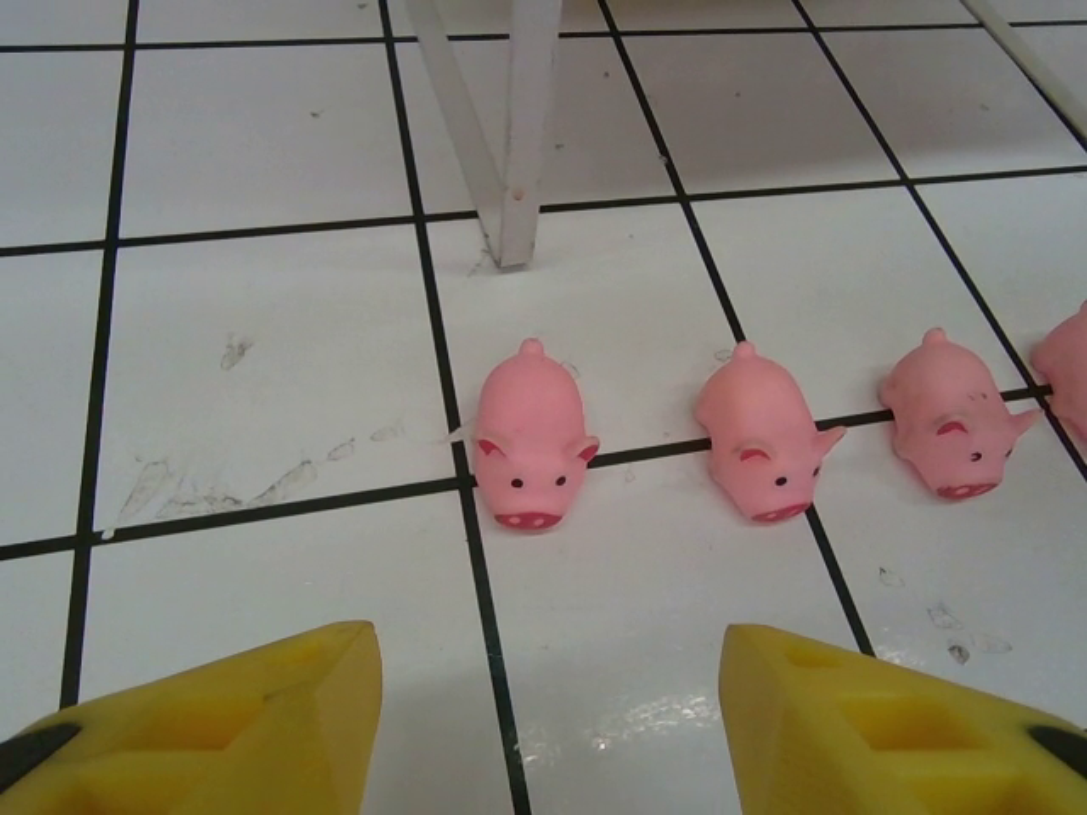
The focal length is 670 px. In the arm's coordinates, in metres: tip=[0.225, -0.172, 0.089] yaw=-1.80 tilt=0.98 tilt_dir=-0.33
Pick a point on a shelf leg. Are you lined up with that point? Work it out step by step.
Shelf leg: at (510, 172)
Going straight down, the gripper lands at: (500, 710)
Error right in the picture ≈ -0.005 m
Error up in the picture ≈ 0.135 m
Picture right, in the arm's axes = (cos(yaw), sin(yaw)) = (cos(-1.80), sin(-1.80)) = (-0.227, -0.974)
Picture up, in the arm's axes = (-sin(yaw), cos(yaw)) = (0.974, -0.227)
Move = error right · picture right + error up · picture up = -0.005 · (-0.227, -0.974) + 0.135 · (0.974, -0.227) = (0.133, -0.026) m
Goal = tip + move = (0.225, -0.172) + (0.133, -0.026) = (0.358, -0.198) m
Length of the move = √(0.133² + (-0.026)²) = 0.136 m
Lined up (within 0.02 m)? 0.136 ≥ 0.02, so no
